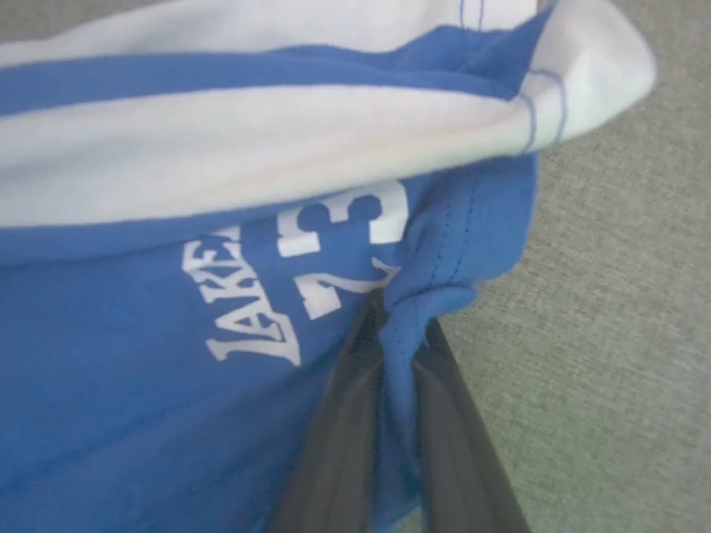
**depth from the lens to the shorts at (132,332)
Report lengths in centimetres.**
It's about 9.3 centimetres away.

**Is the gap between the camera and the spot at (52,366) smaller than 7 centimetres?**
No.

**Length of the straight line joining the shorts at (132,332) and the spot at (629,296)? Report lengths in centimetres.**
Approximately 12.9 centimetres.

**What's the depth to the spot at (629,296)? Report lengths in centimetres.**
Estimated at 9.2 centimetres.

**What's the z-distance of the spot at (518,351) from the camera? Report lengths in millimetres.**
About 92 millimetres.

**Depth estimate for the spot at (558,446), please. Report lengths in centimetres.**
Maybe 9.1 centimetres.

